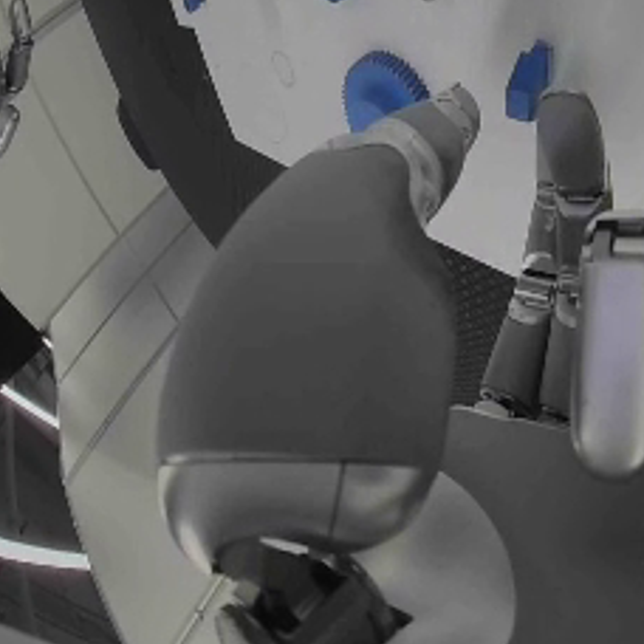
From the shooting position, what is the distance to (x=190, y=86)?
1.367ft

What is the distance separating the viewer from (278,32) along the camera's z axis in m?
0.221

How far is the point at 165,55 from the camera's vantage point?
0.432 metres

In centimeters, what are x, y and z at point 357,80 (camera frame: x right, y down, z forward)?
(1.4, -9.6, 17.8)

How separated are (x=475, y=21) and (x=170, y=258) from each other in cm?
202.0

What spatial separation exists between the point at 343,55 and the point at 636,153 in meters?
0.157

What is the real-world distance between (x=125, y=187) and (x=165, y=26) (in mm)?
1414

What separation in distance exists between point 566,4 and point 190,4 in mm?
248

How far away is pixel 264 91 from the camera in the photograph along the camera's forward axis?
0.920 feet

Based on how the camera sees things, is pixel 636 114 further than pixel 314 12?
No

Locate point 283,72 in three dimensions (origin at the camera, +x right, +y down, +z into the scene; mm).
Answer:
(-33, -133, 244)

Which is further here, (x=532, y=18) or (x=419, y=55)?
(x=419, y=55)

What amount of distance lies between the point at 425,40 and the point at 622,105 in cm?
9.0

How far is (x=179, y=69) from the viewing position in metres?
0.415

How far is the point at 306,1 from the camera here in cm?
18.5

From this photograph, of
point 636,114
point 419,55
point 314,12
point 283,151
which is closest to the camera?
point 636,114

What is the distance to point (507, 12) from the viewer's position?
10.8cm

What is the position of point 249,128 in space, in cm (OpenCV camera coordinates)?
(-7.3, -13.7, 34.3)

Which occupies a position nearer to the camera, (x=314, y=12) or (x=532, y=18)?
(x=532, y=18)

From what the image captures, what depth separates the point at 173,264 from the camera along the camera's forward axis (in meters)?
1.958

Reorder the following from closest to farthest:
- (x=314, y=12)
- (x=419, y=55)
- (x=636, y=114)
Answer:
(x=636, y=114) → (x=419, y=55) → (x=314, y=12)

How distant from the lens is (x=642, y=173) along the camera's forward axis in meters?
0.104

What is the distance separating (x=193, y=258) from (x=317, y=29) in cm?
190.2
